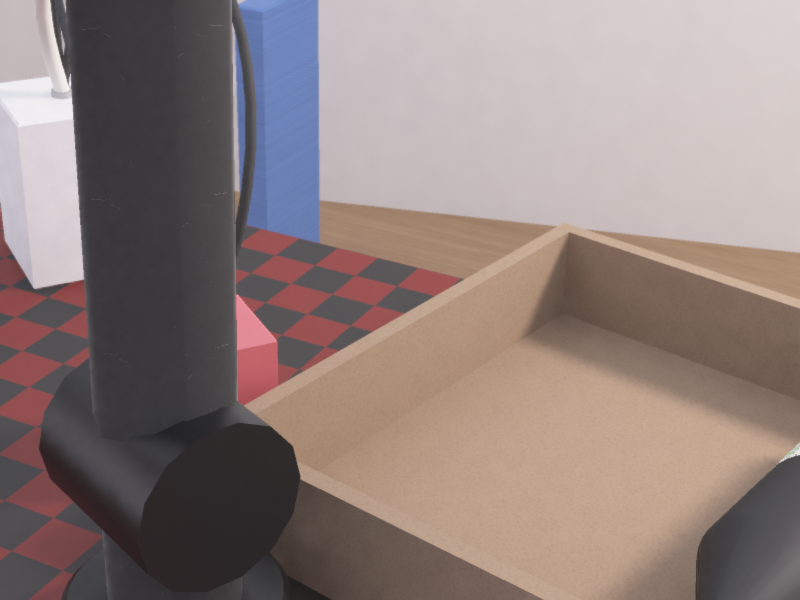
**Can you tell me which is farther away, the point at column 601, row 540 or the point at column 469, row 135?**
The point at column 469, row 135 sits farther back.

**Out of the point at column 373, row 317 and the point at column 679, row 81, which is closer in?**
The point at column 373, row 317 is the nearer one.

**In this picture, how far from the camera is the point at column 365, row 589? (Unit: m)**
Looks like 0.87 m.

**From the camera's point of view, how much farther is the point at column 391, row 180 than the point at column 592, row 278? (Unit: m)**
That's about 2.30 m.

